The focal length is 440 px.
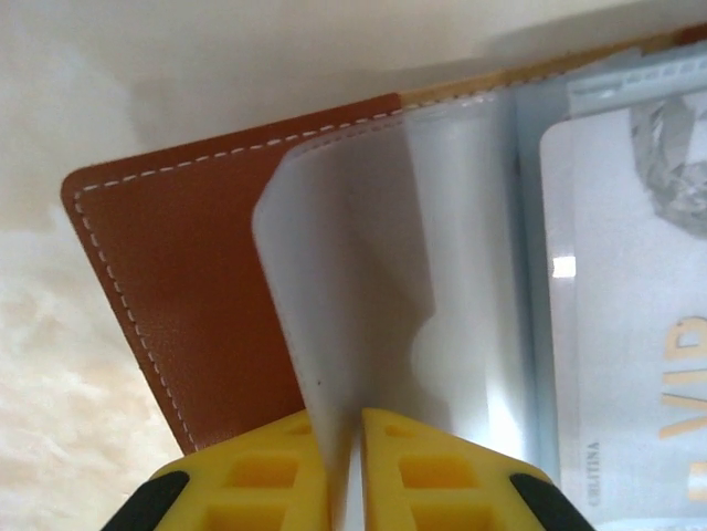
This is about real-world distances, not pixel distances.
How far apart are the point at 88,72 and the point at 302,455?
82mm

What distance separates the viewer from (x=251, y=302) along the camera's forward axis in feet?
0.286

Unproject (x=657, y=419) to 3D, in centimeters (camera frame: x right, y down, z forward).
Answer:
(5.6, 2.7, 7.8)

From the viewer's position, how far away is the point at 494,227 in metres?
0.079

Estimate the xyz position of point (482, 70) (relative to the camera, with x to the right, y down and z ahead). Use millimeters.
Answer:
(24, -34, 75)

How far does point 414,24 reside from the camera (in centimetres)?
7.3

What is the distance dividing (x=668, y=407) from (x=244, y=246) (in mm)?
82

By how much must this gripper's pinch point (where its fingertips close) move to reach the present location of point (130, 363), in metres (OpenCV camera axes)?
(-0.058, -0.009, 0.021)

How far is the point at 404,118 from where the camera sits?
7.6 centimetres

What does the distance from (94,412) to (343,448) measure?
8.7cm

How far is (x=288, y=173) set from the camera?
7.7 cm

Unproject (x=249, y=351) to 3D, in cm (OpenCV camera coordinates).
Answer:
(-2.0, 1.7, 9.1)

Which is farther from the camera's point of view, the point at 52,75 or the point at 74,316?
the point at 74,316

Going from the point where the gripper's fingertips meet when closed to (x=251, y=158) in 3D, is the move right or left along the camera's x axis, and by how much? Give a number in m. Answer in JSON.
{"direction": "left", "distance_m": 0.018}

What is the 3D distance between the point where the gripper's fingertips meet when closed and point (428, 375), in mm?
20

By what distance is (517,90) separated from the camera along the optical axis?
0.072 m

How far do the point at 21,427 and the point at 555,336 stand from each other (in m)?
0.152

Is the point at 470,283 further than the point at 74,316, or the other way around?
the point at 74,316

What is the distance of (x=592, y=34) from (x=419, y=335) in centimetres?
6.1

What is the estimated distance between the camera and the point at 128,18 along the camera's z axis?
0.079 m

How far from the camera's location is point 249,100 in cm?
8.2

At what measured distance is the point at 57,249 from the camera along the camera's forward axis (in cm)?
10.3

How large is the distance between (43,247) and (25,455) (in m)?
0.079

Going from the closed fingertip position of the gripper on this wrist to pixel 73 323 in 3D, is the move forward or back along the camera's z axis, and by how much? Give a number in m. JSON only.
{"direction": "forward", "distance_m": 0.018}
